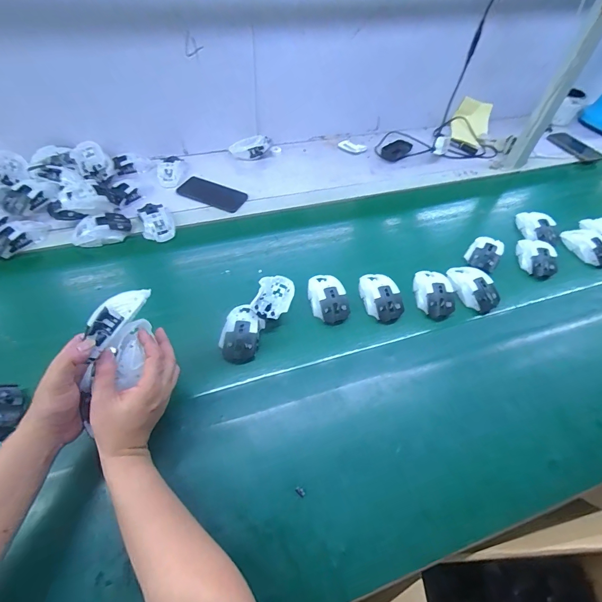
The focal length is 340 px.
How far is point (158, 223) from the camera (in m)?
0.728
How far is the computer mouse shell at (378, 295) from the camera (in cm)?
65.3
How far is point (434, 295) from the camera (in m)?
0.648
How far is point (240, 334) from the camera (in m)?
0.573
